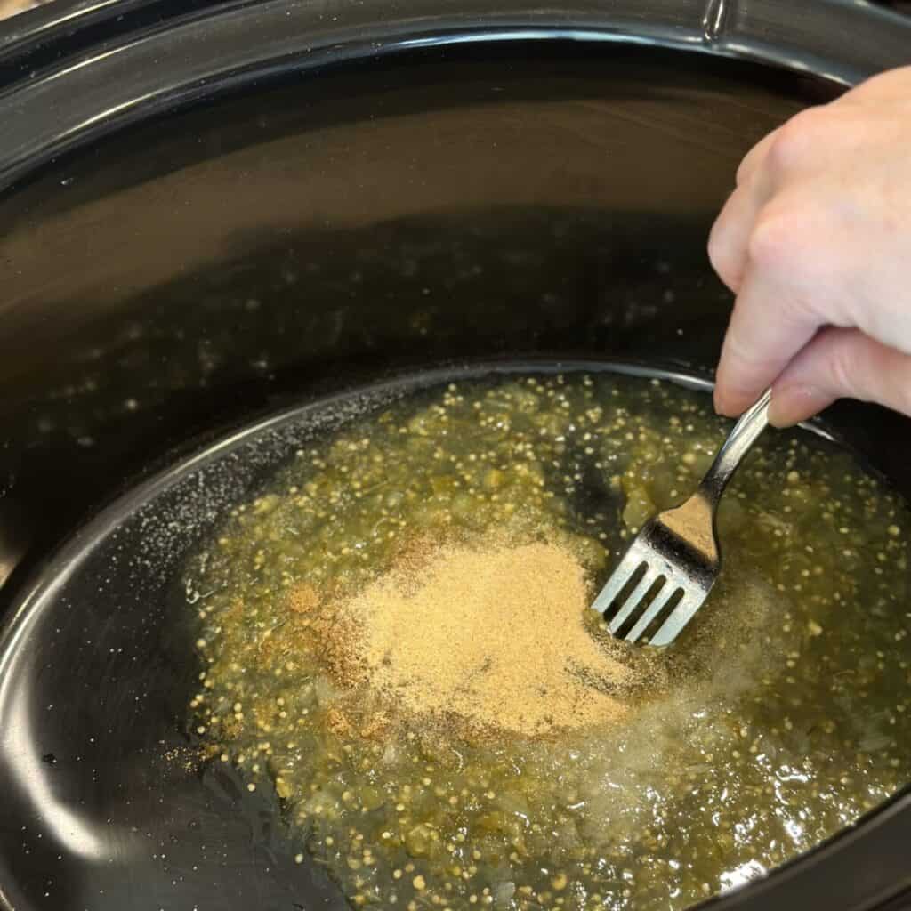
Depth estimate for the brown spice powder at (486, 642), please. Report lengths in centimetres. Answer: Estimated at 49.3cm.
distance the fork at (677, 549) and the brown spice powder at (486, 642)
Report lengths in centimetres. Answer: Somewhere around 6.7cm.
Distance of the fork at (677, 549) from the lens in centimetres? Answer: The camera is 49.4cm from the fork at (677, 549).
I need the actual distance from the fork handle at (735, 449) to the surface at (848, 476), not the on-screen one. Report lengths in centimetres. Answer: roughly 8.4cm
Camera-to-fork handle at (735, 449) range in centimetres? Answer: Looks like 48.1cm.
